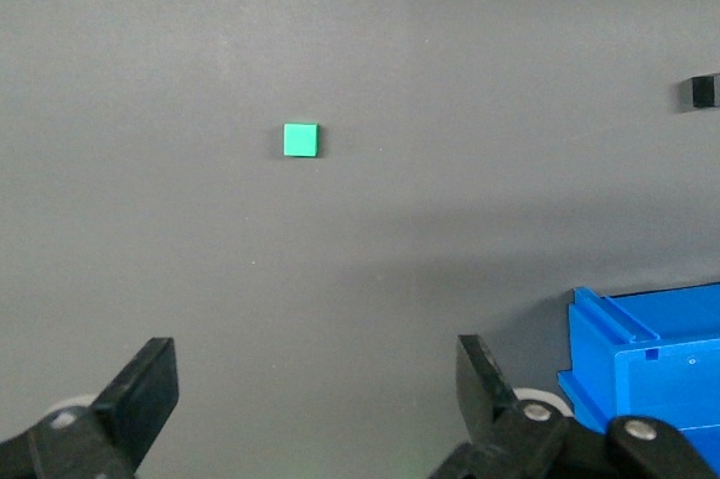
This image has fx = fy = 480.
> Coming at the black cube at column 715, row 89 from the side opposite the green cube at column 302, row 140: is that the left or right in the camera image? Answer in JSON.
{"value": "right"}
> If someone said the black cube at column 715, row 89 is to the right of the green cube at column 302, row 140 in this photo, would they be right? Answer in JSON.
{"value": "yes"}
